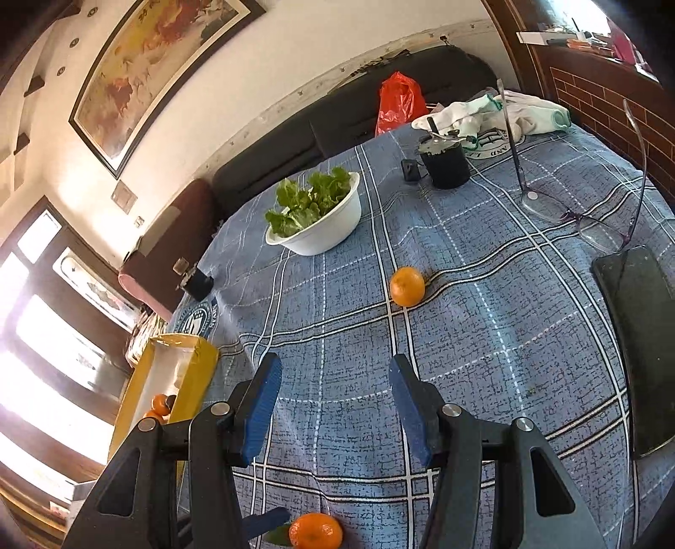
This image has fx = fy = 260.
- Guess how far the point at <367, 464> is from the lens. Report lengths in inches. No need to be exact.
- roughly 6 inches
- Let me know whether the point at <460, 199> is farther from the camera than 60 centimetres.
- no
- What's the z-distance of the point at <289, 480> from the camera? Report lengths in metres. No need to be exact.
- roughly 0.18 metres
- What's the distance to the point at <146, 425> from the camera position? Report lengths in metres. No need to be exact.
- roughly 0.06 metres
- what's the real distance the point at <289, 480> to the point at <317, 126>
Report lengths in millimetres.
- roughly 1506 millimetres
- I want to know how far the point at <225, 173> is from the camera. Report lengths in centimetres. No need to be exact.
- roughly 152 centimetres
